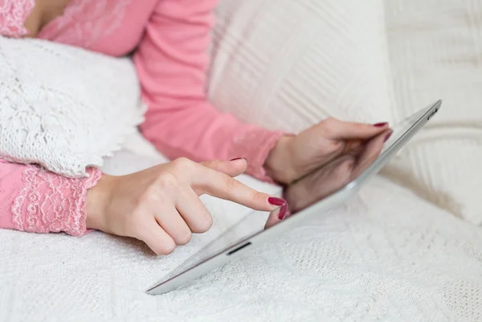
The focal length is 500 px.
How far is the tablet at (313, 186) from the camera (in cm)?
47.4
